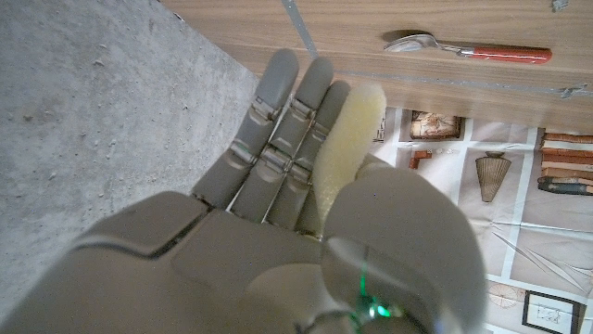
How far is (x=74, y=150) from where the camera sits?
0.267 meters

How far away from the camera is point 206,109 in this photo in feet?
1.504

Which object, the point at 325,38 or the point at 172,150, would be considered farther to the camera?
the point at 172,150

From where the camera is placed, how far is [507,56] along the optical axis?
0.841 feet

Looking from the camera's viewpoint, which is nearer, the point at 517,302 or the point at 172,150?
the point at 172,150

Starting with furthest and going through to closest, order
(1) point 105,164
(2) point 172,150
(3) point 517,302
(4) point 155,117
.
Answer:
(3) point 517,302
(2) point 172,150
(4) point 155,117
(1) point 105,164

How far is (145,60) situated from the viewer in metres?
0.322

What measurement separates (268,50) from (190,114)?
0.199 metres

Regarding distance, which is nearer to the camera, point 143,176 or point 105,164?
point 105,164

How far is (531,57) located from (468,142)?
413mm

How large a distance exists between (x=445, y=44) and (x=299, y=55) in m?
0.242

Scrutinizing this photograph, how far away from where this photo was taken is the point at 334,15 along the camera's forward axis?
266mm

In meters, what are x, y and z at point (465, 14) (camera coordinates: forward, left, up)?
(0.221, -0.177, 0.158)

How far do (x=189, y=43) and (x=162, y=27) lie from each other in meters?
0.054

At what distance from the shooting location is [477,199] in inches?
23.80

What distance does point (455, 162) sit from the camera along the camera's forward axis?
61.9 cm

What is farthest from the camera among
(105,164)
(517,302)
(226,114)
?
(517,302)

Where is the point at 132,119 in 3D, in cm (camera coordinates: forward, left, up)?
(32.2, 26.3, 8.0)

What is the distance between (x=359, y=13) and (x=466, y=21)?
0.119 m

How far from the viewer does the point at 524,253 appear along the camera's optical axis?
571mm

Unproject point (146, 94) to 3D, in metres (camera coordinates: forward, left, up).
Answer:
(0.335, 0.250, 0.120)

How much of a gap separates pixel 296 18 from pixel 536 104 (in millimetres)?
499

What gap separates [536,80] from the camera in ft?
1.059
